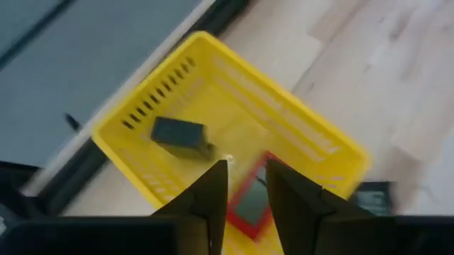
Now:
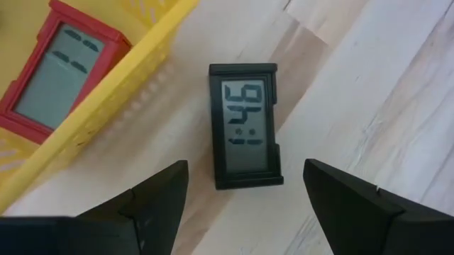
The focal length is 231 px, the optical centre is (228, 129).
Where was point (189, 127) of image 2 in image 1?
hidden
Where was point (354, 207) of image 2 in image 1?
on the gripper
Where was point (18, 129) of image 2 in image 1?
[239, 224]
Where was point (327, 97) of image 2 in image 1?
[436, 201]
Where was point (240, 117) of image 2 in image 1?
hidden
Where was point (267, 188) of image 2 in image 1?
out of view
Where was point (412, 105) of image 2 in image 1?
out of view
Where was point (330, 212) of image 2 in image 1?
on the gripper
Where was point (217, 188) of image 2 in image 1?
out of view
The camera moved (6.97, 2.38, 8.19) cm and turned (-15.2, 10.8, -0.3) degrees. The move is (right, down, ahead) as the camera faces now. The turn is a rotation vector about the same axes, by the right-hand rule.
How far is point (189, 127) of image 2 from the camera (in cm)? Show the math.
Match in image 1: hidden, so can't triangulate
Depth ≈ 12.6 cm
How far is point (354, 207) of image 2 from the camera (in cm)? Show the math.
Match in image 1: it moves with the camera, so can't triangulate
Depth ≈ 7.2 cm
